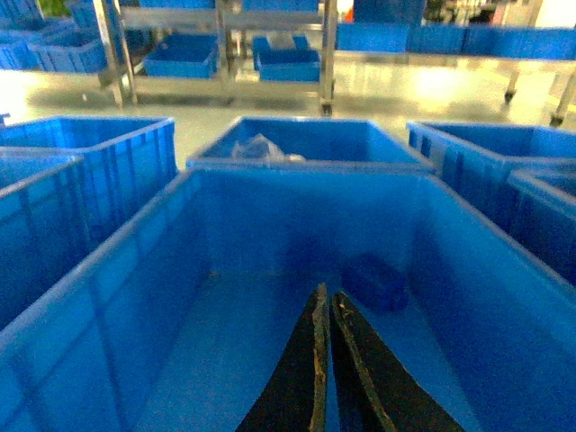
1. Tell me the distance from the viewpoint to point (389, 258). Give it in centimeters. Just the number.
50.8
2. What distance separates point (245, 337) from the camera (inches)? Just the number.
16.2
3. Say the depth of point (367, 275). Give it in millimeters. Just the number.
452
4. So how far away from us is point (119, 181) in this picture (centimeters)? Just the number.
64.8
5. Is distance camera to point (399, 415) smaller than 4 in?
yep
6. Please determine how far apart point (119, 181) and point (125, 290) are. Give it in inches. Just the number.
17.0
